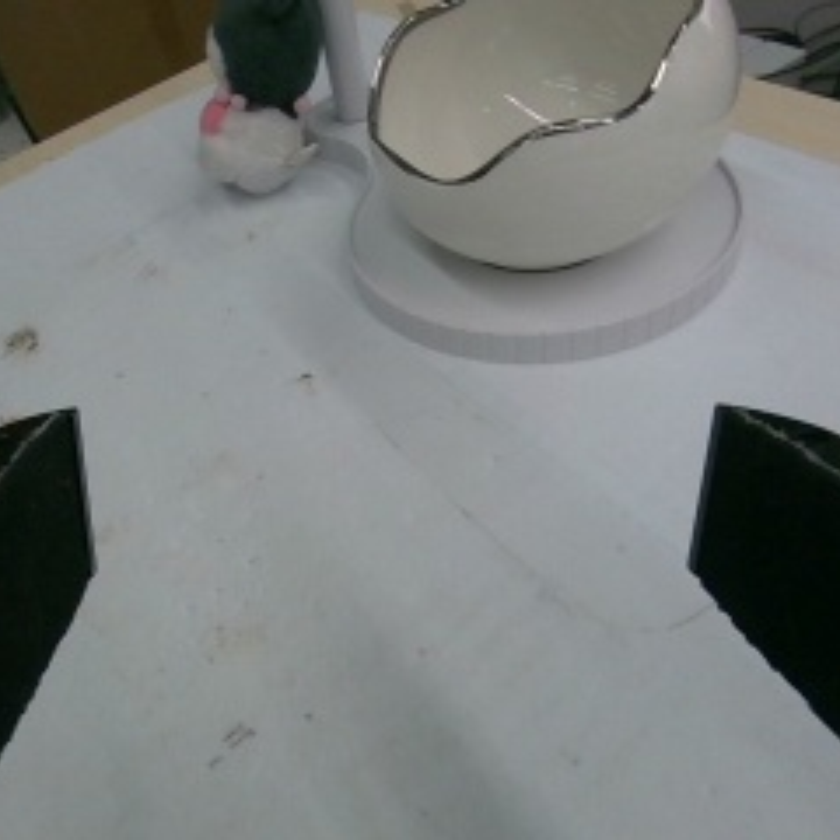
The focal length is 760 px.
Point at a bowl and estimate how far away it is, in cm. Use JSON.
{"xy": [519, 173], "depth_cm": 24.6}
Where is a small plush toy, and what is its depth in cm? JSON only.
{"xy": [257, 148], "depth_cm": 39.0}
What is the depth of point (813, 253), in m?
0.294
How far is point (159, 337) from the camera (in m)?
0.354
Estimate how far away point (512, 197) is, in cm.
25.3
